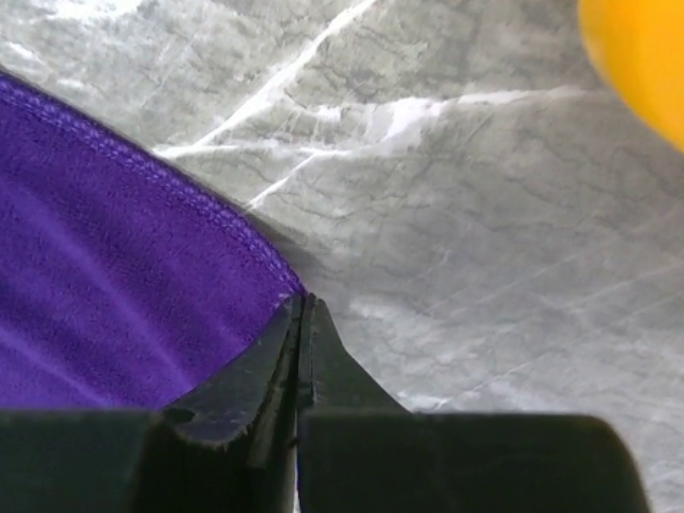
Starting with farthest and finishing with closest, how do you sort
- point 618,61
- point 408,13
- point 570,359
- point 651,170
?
point 570,359
point 651,170
point 408,13
point 618,61

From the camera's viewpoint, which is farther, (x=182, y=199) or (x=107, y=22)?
(x=182, y=199)

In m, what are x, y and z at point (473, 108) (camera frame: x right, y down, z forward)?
(0.030, -0.034, 0.130)

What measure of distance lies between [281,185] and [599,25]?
0.093 metres

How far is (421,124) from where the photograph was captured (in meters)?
0.133

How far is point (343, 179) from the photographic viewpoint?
5.64 inches

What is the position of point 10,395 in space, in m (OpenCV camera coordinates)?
(-0.119, 0.050, 0.199)

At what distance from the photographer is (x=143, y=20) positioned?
120 mm

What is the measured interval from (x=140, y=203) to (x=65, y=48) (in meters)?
0.042

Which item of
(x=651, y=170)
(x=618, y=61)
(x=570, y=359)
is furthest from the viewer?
(x=570, y=359)

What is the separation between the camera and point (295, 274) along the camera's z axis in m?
0.163

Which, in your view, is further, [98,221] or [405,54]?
[98,221]

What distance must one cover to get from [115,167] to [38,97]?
24mm

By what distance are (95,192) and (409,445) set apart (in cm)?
13.5

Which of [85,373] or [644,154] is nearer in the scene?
[644,154]

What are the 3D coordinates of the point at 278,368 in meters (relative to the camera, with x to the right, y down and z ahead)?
(-0.011, 0.019, 0.098)

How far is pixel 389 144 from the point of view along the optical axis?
0.137 m

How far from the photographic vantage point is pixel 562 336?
17.5cm

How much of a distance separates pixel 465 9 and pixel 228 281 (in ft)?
0.314

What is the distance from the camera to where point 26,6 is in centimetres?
11.8

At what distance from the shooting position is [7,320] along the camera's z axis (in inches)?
6.87

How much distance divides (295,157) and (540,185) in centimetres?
6.2

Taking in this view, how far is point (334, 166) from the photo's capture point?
5.54 inches
